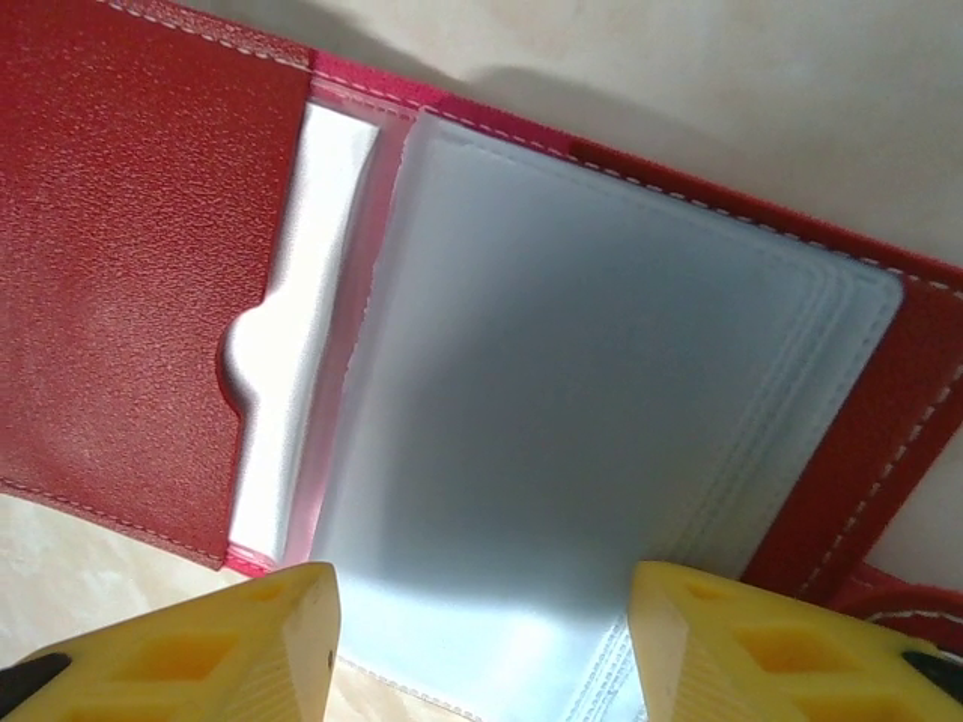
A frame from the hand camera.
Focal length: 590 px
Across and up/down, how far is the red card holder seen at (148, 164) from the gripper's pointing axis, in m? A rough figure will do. 0.06 metres to the left; 0.06 metres up.
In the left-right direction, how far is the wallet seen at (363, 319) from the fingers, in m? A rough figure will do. 0.02 metres to the left.
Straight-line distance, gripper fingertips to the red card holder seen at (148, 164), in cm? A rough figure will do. 9 centimetres.
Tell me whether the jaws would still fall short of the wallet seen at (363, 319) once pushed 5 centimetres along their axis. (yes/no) No.
